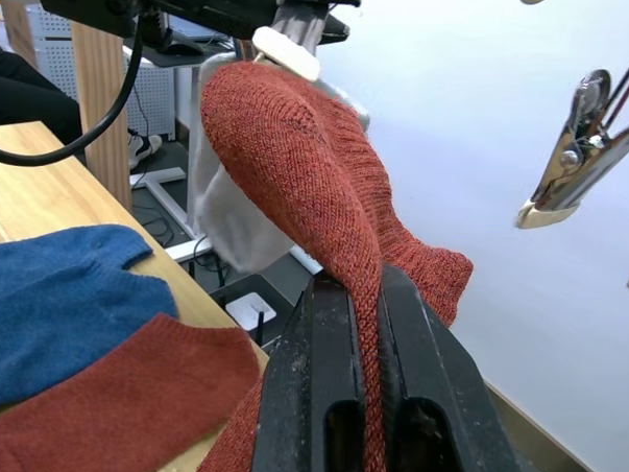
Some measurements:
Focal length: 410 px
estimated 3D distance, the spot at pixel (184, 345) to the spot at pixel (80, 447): 81 mm
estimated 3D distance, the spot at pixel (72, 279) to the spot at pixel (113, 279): 28 mm
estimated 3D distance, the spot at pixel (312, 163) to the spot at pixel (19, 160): 171 mm
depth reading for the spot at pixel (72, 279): 299 mm
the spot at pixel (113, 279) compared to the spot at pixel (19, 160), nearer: The spot at pixel (19, 160)
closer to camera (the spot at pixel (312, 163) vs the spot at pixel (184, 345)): The spot at pixel (312, 163)
